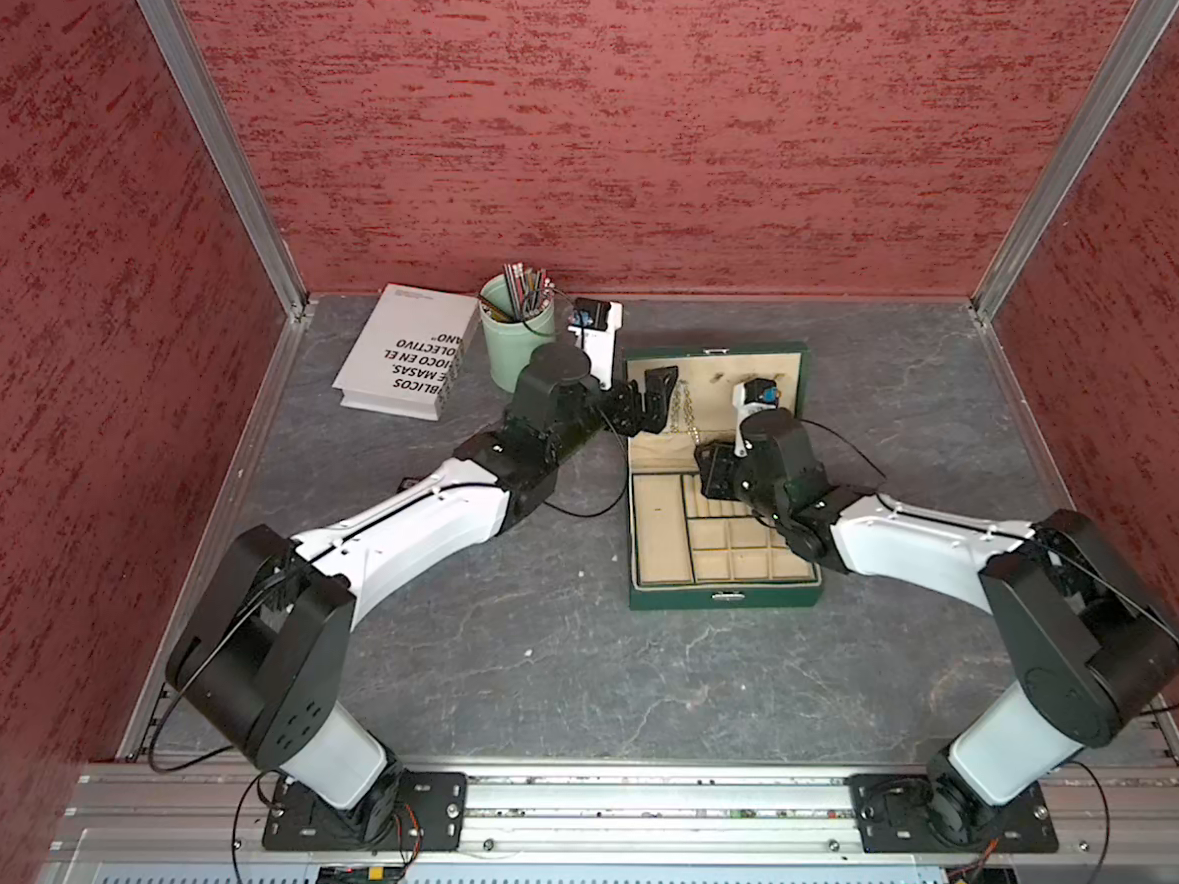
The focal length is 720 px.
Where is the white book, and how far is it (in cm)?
(405, 358), 109.3 cm
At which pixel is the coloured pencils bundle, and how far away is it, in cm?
(528, 291), 104.3 cm
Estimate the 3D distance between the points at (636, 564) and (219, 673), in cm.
50.1
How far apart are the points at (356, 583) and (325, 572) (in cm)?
2.1
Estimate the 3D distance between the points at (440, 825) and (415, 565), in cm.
38.4
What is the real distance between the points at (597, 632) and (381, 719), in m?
0.261
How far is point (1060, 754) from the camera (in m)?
0.536
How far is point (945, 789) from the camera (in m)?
0.663
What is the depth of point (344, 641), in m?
0.462
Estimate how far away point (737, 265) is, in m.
1.217
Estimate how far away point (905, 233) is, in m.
1.172
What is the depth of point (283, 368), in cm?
117.3
